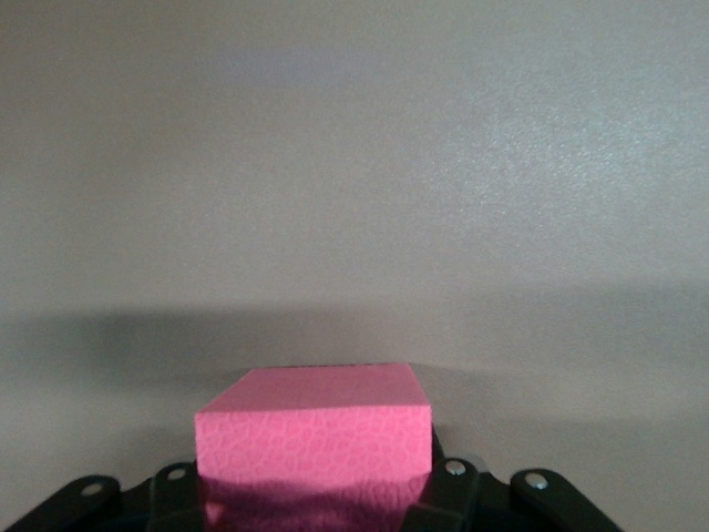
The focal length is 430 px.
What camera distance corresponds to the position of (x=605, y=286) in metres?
0.162

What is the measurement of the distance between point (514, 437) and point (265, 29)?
7.37 inches

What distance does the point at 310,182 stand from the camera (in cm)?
16.8

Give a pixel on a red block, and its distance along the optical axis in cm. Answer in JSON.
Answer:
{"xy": [314, 443], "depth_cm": 10.6}

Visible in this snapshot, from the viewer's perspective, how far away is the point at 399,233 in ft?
0.545

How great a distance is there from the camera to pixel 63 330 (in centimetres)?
17.8

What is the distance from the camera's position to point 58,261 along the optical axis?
177mm

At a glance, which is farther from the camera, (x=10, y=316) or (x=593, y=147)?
(x=10, y=316)

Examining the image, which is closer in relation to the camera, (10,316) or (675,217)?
(675,217)

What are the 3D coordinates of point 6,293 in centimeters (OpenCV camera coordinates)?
(-14.8, 1.1, 17.9)

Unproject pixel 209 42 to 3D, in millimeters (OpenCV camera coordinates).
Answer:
(-58, -89, 168)

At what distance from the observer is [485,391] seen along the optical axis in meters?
0.167

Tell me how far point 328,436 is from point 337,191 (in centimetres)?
9.4

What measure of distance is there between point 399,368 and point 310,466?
0.194 feet

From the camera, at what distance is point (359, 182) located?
166mm

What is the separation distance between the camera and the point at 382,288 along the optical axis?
168mm

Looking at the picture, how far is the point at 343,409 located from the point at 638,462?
0.435ft
